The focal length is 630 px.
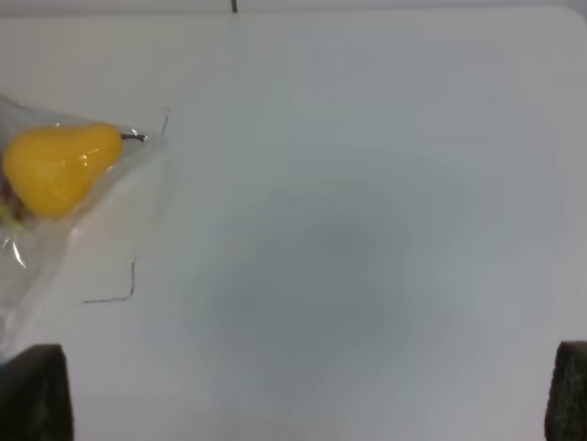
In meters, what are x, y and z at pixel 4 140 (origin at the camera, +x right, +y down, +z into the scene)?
(-0.265, -0.073, 0.580)

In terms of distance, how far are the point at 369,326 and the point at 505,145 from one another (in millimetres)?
224

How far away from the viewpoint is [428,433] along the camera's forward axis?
383 millimetres

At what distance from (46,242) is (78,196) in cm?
4.6

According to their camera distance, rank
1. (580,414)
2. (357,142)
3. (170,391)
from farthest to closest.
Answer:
(357,142), (170,391), (580,414)

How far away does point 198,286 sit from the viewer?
467 millimetres

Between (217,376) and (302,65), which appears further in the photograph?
(302,65)

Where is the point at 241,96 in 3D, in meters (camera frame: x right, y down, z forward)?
(-0.052, -0.122, 0.623)

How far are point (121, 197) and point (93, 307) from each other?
11.2cm

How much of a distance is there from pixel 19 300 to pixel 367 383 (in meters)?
0.263

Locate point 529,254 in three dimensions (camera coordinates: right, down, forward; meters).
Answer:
(0.175, 0.025, 0.471)

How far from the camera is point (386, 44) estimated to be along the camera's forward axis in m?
0.669

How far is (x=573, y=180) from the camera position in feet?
1.706

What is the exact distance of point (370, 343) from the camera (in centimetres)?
42.7

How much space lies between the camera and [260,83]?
636 millimetres

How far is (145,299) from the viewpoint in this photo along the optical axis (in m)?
0.462

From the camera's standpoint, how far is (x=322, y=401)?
400mm

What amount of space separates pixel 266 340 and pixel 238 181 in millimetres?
162

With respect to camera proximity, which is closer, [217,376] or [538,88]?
[217,376]

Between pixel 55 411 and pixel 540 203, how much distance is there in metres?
0.461

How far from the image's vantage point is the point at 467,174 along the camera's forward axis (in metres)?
0.531

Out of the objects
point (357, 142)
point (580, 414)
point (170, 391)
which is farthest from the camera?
point (357, 142)

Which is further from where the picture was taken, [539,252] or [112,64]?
[112,64]
